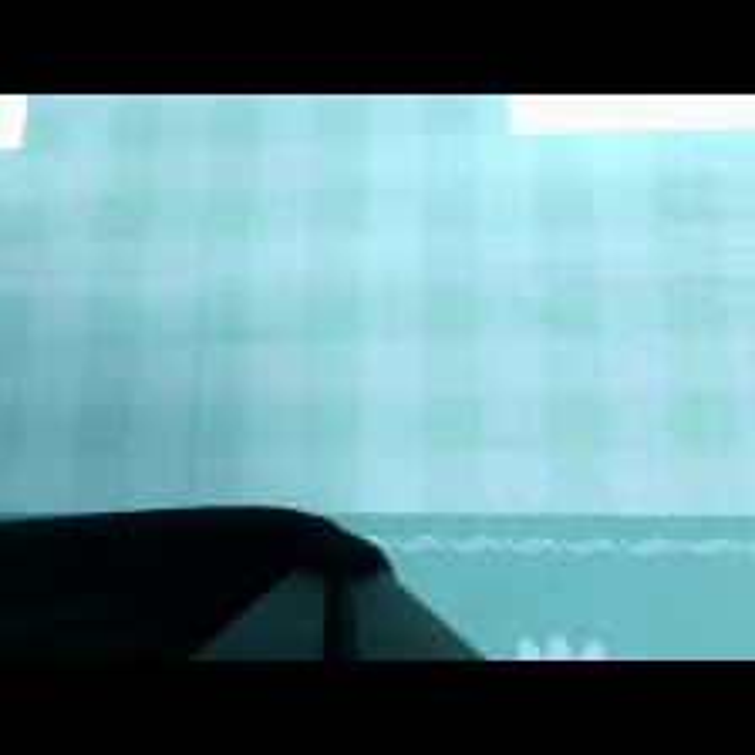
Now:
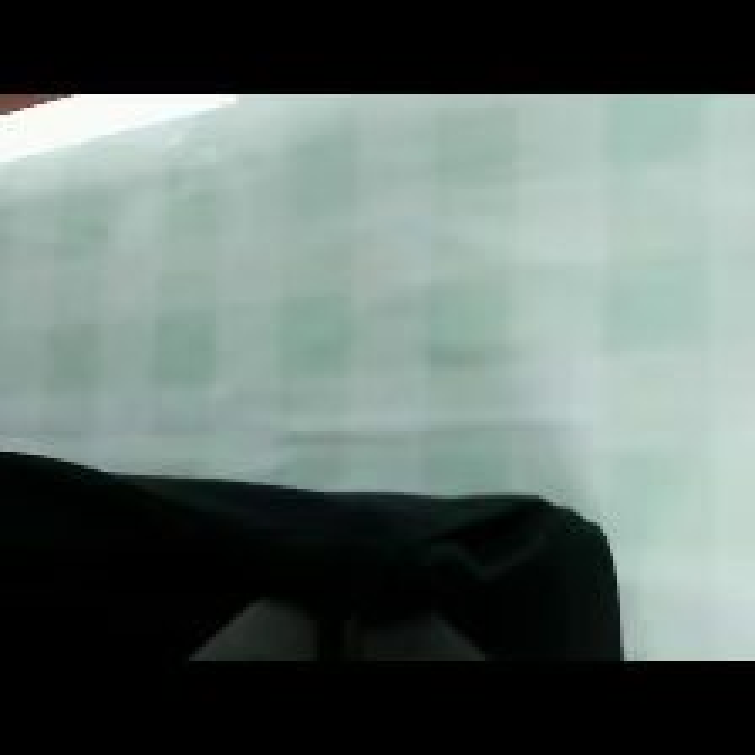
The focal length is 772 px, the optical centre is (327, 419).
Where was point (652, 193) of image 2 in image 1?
[456, 142]
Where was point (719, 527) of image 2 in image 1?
[490, 319]
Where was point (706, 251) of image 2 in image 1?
[484, 175]
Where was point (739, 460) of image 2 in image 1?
[500, 284]
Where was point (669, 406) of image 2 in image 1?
[464, 255]
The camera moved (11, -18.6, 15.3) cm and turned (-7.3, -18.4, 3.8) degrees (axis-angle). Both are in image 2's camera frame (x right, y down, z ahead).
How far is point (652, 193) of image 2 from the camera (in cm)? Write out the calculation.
Same point in image 1: (456, 142)
Lens distortion: small
Corrected for the turn = (456, 142) rotated by (7.3, 18.4, -3.8) degrees = (726, -35)
Shift in y = -35 - 193 = -228 px
Pixels from centre = -35 - 419 = -454 px
Depth = (focal length × move down - pixels from centre × move ahead) / shift = (772 × (-18.6) - (-454) × 15.3) / (-228) = (-14359.2 - (-6946.2)) / (-228) = -7413 / (-228) = 32.5 cm
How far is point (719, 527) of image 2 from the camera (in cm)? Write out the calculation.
Same point in image 1: (490, 319)
Lens distortion: small
Corrected for the turn = (490, 319) rotated by (7.3, 18.4, -3.8) degrees = (776, 174)
Shift in y = 174 - 527 = -353 px
Pixels from centre = 174 - 419 = -245 px
Depth = (focal length × move down - pixels from centre × move ahead) / shift = (772 × (-18.6) - (-245) × 15.3) / (-353) = (-14359.2 - (-3748.5)) / (-353) = -10610.7 / (-353) = 30.1 cm
